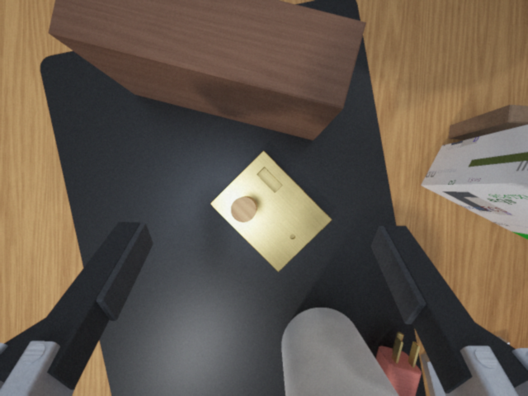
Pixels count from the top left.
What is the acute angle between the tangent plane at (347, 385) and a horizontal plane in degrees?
90°

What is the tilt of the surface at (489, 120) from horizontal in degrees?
90°

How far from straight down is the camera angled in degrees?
2°

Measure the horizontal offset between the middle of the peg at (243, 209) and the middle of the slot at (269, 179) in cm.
3 centimetres

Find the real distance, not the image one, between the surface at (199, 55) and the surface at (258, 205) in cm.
11 centimetres

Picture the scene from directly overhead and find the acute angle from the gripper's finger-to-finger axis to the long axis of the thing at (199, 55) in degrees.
14°

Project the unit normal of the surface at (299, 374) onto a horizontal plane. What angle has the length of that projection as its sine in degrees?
90°

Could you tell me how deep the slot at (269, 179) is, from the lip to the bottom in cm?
1 centimetre

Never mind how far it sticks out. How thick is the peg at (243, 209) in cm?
2 centimetres

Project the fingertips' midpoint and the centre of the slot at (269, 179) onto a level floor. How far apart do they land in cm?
3 centimetres

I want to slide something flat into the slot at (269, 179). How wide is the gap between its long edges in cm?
1 centimetre

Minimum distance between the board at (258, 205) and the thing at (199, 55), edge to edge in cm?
2 centimetres

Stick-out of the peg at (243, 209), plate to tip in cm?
2 centimetres

